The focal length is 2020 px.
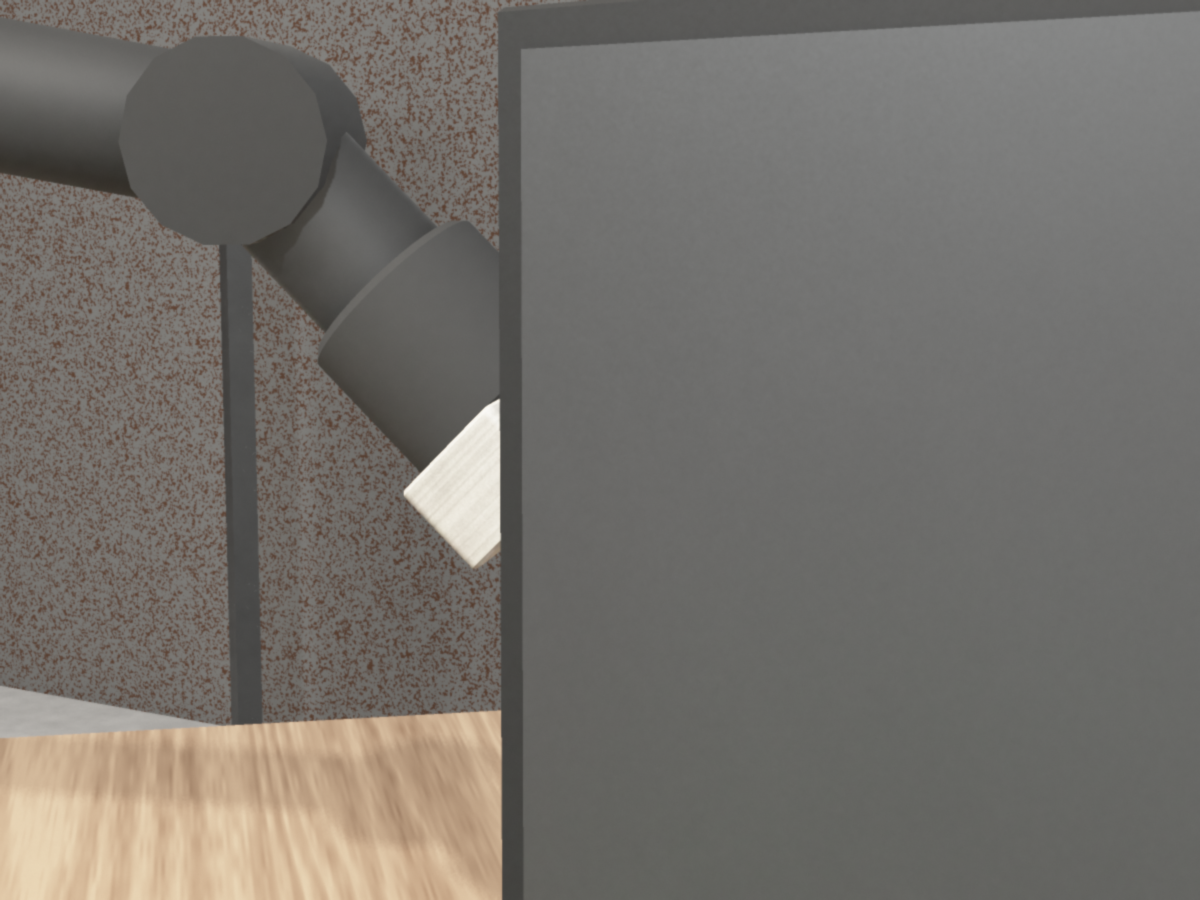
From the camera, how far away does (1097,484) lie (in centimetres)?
31.4

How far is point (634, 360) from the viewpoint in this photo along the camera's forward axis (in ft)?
1.319

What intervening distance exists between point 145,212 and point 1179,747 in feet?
11.714

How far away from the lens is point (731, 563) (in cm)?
38.5

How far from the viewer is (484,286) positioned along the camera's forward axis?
2.170 feet

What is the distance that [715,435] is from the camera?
0.385 m

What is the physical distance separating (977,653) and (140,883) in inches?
31.42

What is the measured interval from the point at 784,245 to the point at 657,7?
0.057 m

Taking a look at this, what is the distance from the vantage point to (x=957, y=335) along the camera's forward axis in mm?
334

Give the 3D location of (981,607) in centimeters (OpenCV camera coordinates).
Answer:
(6.3, 2.6, 33.6)

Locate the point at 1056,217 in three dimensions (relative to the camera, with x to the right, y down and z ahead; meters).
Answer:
(0.071, -0.036, 0.316)

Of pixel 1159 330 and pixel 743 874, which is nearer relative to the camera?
pixel 1159 330

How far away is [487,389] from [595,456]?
24.0 centimetres

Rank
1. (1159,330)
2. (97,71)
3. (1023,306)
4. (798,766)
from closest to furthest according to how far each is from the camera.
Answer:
(1159,330)
(1023,306)
(798,766)
(97,71)

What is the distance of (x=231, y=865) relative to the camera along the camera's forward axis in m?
1.077

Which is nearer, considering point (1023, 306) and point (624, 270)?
point (1023, 306)

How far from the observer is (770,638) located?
37.8 cm

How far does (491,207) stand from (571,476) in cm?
296.9

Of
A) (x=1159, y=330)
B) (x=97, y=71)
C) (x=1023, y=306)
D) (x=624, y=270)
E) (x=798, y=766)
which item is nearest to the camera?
(x=1159, y=330)

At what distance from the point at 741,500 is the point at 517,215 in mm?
89

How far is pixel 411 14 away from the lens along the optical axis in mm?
3384

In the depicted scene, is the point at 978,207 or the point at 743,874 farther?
the point at 743,874

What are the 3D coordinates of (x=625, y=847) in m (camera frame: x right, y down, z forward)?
(0.005, 0.083, 0.419)
